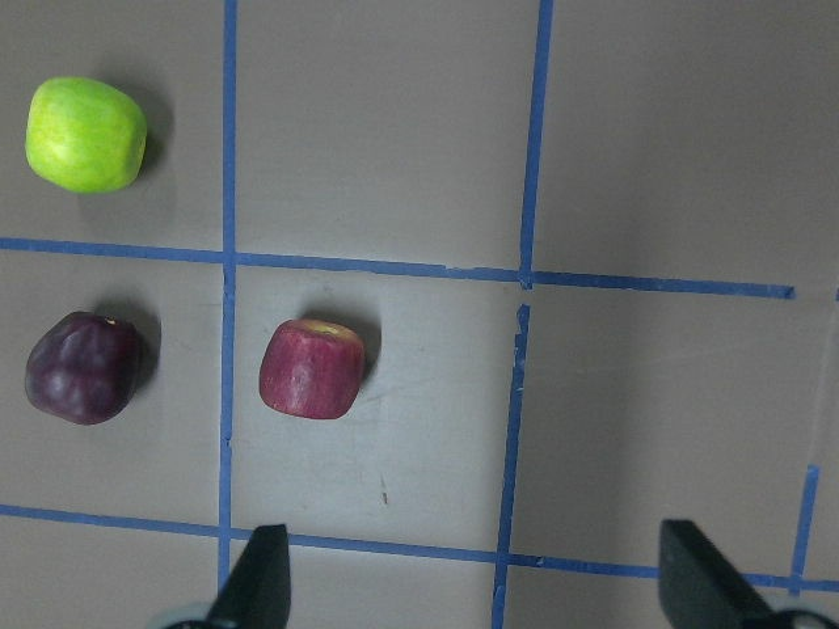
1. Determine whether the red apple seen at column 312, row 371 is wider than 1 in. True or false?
true
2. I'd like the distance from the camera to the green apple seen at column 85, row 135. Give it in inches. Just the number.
16.5
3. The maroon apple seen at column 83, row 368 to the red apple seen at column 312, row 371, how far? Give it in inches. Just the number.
6.9
